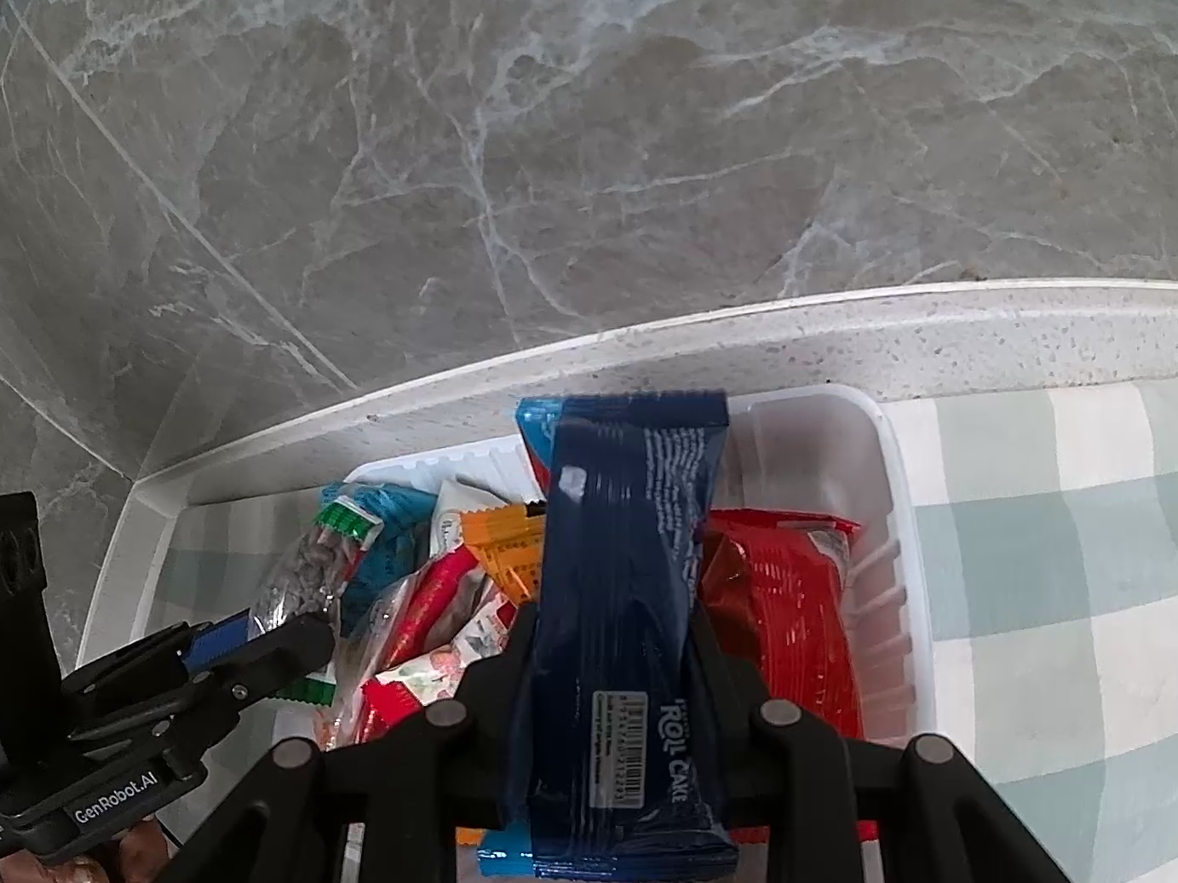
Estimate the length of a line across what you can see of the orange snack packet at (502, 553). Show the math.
True span ≈ 2.9 cm
Edge pixels: (502, 507), (502, 593)
Apparent span = 593 - 507 = 86 px
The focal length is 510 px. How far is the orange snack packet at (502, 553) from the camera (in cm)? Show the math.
Distance = focal length * true span / apparent span = 510 * 2.9 / 86 = 17.2 cm
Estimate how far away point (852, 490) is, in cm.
17.9
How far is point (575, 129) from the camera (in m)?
0.13
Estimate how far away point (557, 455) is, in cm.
12.2
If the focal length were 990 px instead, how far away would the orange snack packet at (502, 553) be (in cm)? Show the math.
Distance = focal length * true span / apparent span = 990 * 2.9 / 86 = 33.4 cm
